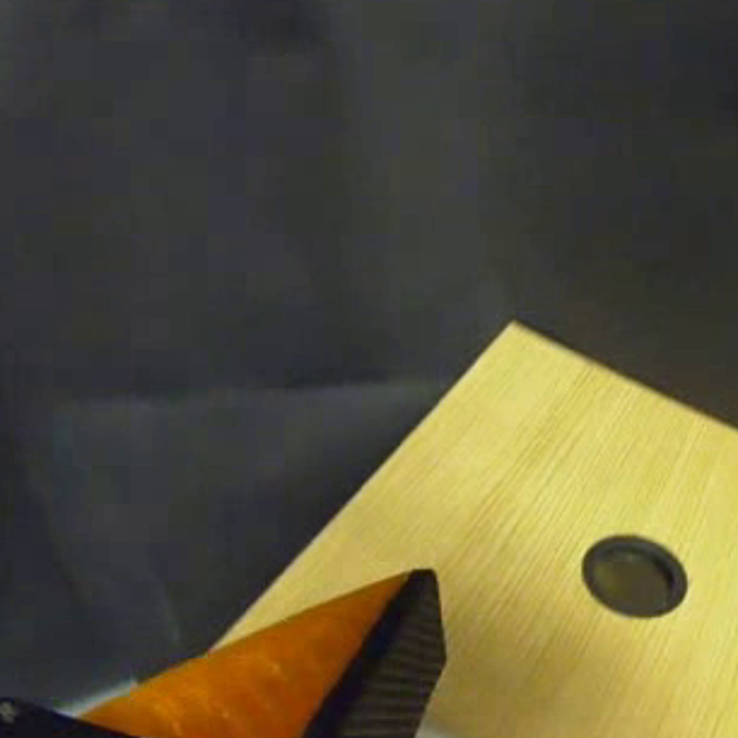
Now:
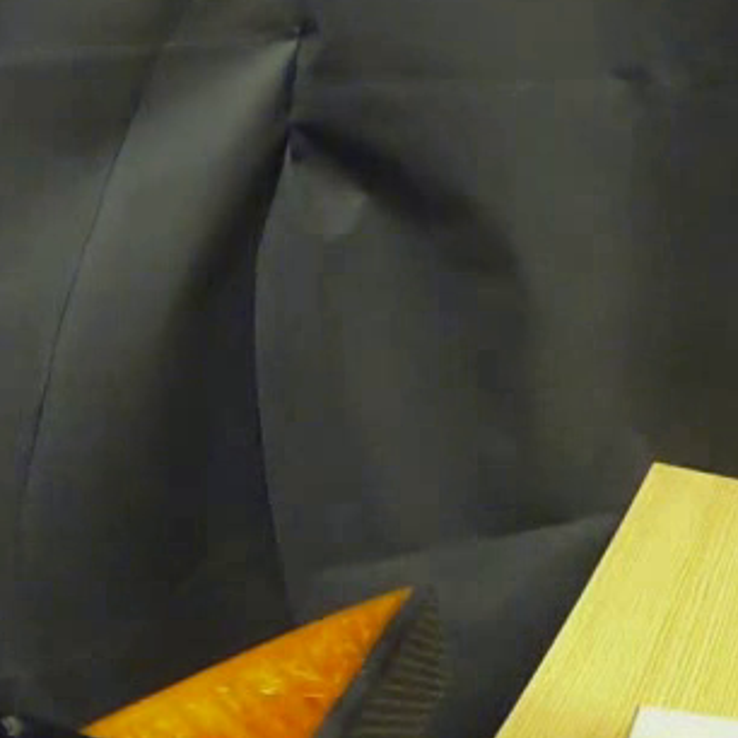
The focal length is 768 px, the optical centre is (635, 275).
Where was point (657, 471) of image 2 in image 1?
[508, 337]
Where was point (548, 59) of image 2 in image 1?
out of view
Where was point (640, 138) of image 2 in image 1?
out of view
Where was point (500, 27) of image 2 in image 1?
out of view
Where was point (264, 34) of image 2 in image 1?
out of view
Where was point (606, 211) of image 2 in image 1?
out of view
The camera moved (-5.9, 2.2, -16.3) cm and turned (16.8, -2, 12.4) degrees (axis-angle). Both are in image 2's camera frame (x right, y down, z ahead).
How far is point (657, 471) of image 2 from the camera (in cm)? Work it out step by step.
In image 1: (508, 337)
Lens distortion: too large to triangulate
Depth by eye ~ 59.6 cm
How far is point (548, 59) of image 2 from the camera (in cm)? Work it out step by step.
In image 1: out of view, so can't triangulate
Depth by eye ~ 46.1 cm
